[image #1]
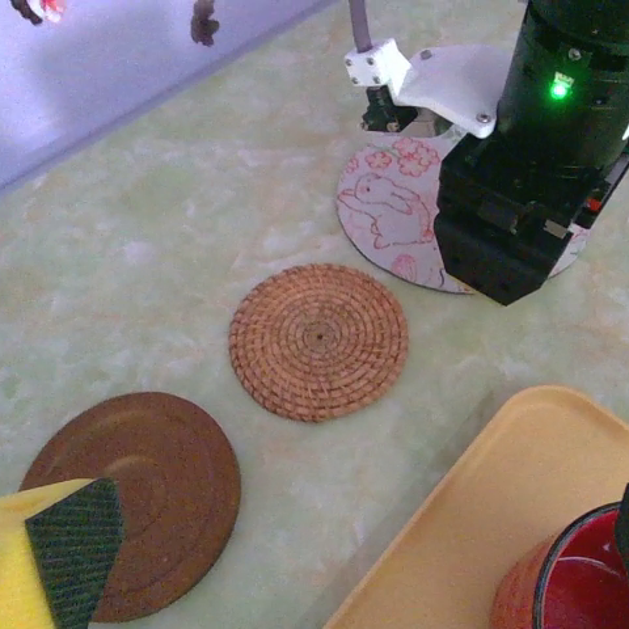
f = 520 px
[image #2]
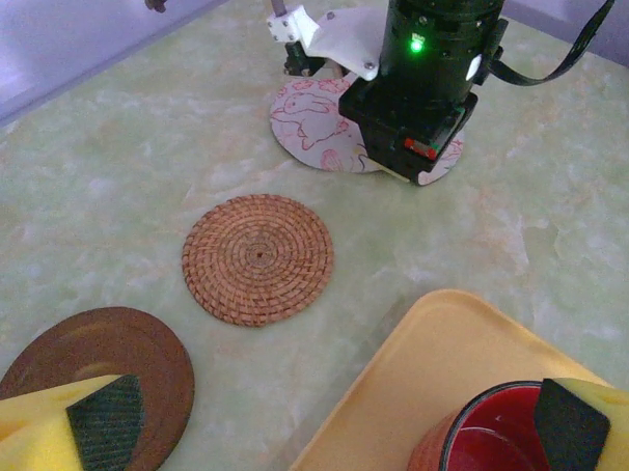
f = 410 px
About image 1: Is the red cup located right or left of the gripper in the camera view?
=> right
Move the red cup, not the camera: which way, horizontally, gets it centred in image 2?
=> left
